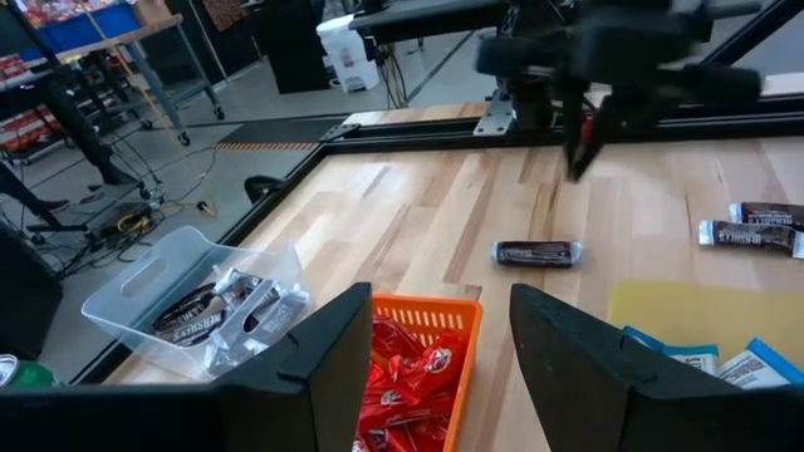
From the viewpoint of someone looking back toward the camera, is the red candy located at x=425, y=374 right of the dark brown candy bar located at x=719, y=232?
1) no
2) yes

2

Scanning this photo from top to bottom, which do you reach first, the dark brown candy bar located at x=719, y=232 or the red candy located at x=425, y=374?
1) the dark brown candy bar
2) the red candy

1

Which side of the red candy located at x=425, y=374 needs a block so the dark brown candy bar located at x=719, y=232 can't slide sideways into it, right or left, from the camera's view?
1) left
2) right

2

